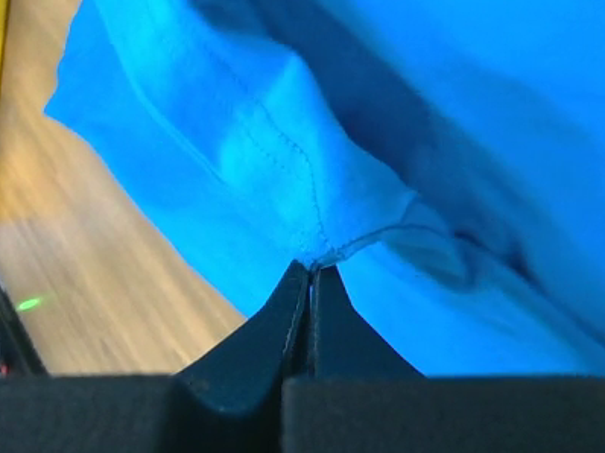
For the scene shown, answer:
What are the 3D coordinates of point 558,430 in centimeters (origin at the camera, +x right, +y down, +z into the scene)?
(1.4, 1.1, 3.2)

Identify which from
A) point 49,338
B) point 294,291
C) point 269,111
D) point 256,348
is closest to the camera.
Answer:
point 256,348

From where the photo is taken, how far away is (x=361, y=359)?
3.39 inches

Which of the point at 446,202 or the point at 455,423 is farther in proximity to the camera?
the point at 446,202

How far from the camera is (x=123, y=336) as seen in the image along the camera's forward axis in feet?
1.227

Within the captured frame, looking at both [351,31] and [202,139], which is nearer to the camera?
[202,139]

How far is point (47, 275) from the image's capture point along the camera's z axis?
17.57 inches

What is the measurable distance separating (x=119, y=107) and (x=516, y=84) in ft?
0.657

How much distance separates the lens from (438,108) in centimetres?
17.4

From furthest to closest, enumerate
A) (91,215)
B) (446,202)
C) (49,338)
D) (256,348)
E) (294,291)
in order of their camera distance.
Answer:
(49,338) → (91,215) → (446,202) → (294,291) → (256,348)

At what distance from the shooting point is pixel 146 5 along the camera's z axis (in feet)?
0.525

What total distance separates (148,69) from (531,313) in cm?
12.3

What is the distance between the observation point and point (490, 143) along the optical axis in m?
0.164

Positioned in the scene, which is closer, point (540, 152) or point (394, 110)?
point (540, 152)

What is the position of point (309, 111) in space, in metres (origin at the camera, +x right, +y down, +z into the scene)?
(0.002, -0.028, 0.147)

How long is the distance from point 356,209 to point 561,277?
0.206 ft

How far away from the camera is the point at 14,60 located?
1.340 feet

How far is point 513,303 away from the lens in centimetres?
16.1

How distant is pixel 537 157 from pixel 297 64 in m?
0.068

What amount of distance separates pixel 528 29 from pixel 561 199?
45mm

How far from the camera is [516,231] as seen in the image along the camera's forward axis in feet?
0.540

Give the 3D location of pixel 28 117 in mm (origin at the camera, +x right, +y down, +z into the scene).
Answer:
(-186, -74, 412)

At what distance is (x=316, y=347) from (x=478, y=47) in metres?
0.107
